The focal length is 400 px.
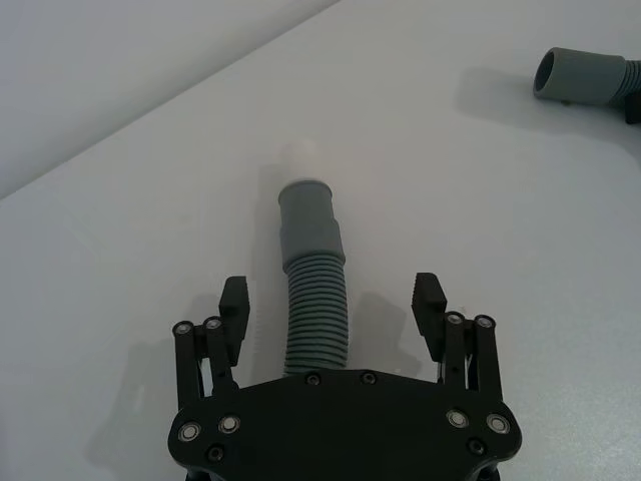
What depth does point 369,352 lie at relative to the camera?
0.177 meters

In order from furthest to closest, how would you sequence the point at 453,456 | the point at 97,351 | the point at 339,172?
the point at 339,172 > the point at 97,351 > the point at 453,456

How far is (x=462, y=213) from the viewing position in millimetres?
222

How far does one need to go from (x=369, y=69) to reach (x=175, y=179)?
157 mm

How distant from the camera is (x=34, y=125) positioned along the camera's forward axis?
0.222 m

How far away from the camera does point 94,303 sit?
0.172m

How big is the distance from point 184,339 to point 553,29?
40.7cm

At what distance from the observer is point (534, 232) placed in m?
0.221

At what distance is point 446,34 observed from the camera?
32.2cm

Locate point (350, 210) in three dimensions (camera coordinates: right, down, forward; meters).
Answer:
(0.016, -0.017, 0.212)

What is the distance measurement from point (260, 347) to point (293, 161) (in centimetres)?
10.7

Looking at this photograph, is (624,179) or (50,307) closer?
(50,307)

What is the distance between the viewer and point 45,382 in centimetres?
15.4

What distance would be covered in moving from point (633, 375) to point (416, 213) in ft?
0.417

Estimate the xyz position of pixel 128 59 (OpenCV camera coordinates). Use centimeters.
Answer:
(-12.0, -11.4, 24.5)

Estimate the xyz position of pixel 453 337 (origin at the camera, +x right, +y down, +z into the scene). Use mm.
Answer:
(48, 34, 142)

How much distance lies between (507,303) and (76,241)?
0.694 ft

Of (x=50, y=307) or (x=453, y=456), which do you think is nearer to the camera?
(x=453, y=456)

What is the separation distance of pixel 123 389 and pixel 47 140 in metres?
0.161

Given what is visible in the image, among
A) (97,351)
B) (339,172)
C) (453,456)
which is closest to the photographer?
(453,456)

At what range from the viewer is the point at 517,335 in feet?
0.612

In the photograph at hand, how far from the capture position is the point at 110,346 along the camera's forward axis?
164 millimetres
